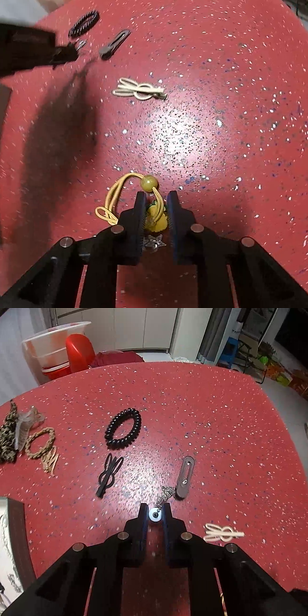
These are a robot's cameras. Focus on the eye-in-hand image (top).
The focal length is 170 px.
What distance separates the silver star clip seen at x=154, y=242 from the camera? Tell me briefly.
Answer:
I'd estimate 12.8 cm.
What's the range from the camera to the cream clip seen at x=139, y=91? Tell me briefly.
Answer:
15.5 cm from the camera.
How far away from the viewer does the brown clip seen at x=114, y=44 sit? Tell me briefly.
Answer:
The camera is 17.5 cm from the brown clip seen at x=114, y=44.
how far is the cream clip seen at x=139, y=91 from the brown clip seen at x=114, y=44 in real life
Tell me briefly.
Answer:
Roughly 8.7 cm in a straight line.
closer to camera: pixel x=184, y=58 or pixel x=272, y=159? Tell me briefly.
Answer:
pixel x=272, y=159
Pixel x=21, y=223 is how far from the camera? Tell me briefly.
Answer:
16.4 cm, roughly.
